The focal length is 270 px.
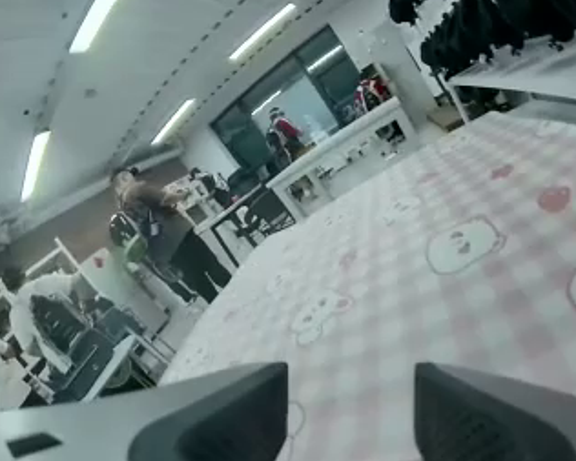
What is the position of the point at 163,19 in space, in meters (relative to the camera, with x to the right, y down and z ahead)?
(-1.411, -2.187, 2.475)

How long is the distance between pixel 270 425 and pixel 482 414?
3.12 inches

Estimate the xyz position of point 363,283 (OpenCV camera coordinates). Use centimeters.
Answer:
(8.5, 6.1, 30.2)

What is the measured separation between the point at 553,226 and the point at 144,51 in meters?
3.850

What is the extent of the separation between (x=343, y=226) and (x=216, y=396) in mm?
438

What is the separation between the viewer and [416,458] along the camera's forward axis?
0.118 metres

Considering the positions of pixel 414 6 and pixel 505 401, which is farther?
pixel 414 6

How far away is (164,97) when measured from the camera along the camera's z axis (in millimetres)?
4005

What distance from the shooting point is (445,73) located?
156.6 cm

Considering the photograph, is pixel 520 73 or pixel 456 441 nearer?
pixel 456 441

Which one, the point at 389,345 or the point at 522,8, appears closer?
the point at 389,345

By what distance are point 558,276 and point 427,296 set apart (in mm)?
109

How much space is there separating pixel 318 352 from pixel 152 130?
5280mm

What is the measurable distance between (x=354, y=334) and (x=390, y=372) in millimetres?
64

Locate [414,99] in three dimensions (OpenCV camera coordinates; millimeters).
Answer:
(2009, -2199, 3952)

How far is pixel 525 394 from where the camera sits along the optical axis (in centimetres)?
5.5

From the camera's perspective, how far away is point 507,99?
191.9 centimetres

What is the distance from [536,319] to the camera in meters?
0.124

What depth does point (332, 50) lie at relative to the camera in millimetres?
4190

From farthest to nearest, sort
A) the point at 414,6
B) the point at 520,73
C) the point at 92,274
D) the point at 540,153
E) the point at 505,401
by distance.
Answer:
1. the point at 92,274
2. the point at 414,6
3. the point at 520,73
4. the point at 540,153
5. the point at 505,401

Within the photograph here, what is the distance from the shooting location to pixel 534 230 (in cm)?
17.5

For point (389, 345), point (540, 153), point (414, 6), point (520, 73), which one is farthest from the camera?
point (414, 6)

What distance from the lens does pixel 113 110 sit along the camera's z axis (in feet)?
11.379
